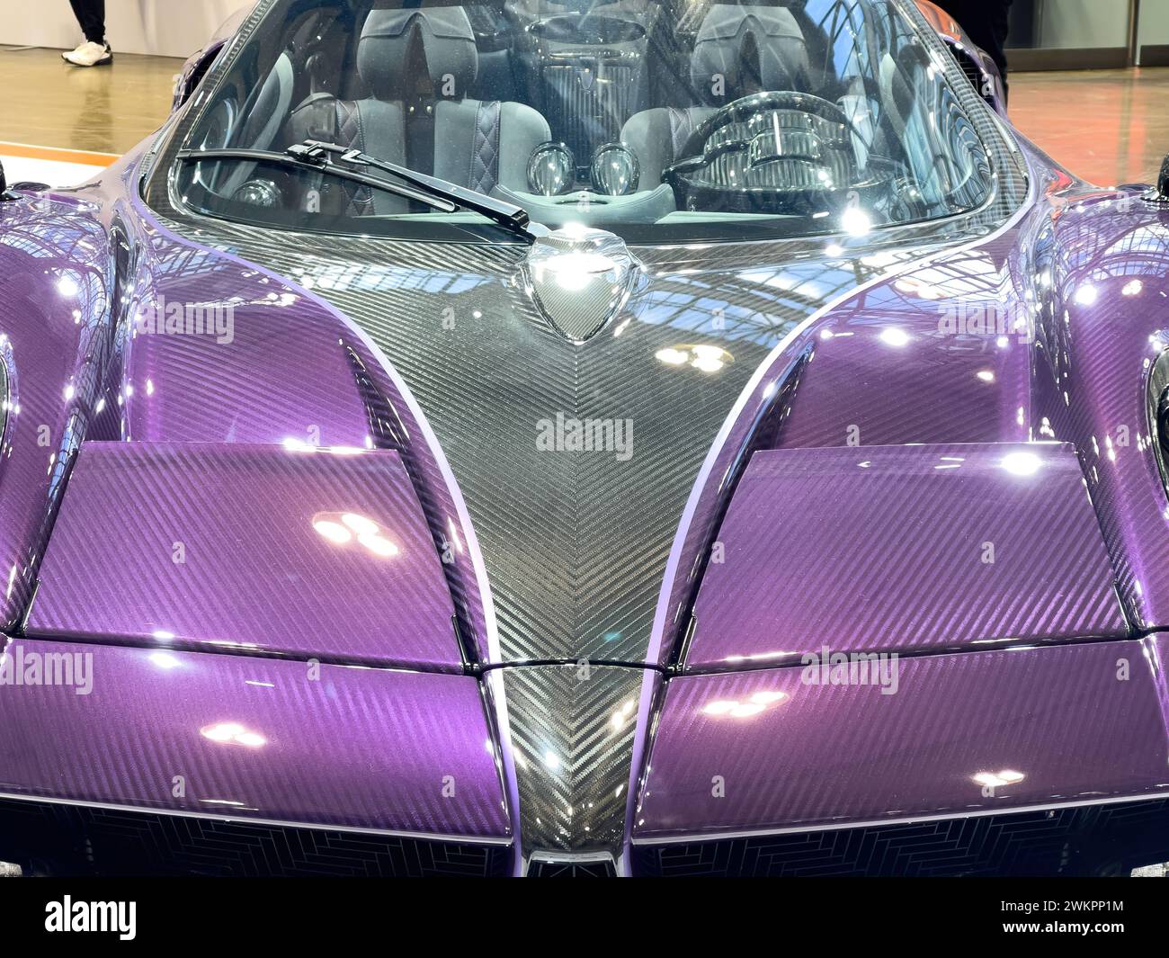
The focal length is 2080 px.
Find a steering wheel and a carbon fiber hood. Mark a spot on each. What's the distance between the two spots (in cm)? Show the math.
Steering wheel: pixel (771, 158), depth ≈ 362.8 cm
Carbon fiber hood: pixel (565, 411), depth ≈ 292.3 cm
Difference across the image ≈ 58.3 cm
Depth difference = 362.8 - 292.3 = 70.5 cm
Straight-line distance = sqrt(difference across the image^2 + depth difference^2) = sqrt(58.3^2 + 70.5^2) = 91.5 cm
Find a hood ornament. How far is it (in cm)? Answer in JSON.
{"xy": [579, 280], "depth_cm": 312.6}
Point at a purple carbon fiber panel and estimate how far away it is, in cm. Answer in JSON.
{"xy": [904, 552], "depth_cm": 272.2}
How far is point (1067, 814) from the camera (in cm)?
252.7
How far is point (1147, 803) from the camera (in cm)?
253.8
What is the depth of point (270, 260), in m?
3.277
